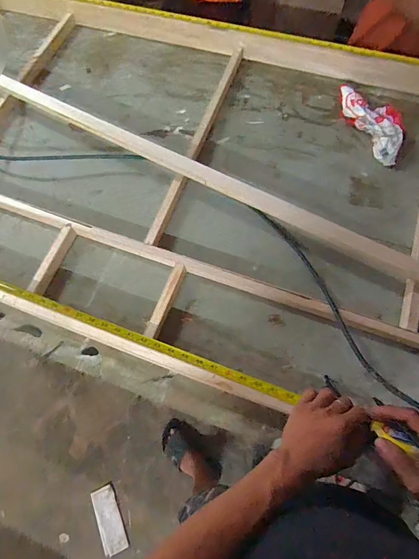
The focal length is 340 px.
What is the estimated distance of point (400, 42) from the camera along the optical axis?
0.847 m

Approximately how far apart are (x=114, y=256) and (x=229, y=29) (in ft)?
2.038

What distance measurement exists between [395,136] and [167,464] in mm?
1247

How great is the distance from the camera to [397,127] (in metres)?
0.700

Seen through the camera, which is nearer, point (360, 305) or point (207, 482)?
point (360, 305)

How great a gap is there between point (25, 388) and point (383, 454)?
4.614 feet

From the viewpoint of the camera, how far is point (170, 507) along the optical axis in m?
1.194

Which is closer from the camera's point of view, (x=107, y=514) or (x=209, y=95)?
(x=209, y=95)

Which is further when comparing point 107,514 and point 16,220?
point 107,514

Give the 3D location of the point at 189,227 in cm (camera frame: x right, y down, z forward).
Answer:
(-4.2, -10.9, 70.4)

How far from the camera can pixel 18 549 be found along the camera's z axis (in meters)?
1.204

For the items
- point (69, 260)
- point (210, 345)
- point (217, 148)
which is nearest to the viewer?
point (210, 345)

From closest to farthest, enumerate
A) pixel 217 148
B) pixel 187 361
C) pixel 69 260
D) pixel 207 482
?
1. pixel 187 361
2. pixel 69 260
3. pixel 217 148
4. pixel 207 482

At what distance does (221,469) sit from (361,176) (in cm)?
110.1

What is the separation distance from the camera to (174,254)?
64.7 cm

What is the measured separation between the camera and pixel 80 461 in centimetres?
129.8

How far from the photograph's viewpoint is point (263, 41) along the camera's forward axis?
820 mm

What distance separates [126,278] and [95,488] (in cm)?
101.1

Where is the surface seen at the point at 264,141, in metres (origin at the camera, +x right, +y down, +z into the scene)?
(0.129, -0.324, 0.790)

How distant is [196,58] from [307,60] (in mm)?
278

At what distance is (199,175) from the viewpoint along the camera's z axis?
0.674 m

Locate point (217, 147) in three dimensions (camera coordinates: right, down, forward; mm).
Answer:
(19, -297, 761)

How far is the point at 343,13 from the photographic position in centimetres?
167.1
